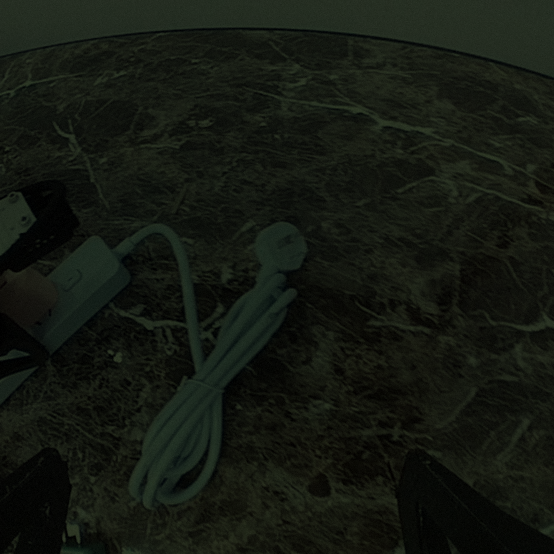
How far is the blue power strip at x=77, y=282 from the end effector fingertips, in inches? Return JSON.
{"answer_in": 9.2}
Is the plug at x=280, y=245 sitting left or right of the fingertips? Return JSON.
{"answer": "right"}
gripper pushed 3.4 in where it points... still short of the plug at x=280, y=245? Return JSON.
{"answer": true}
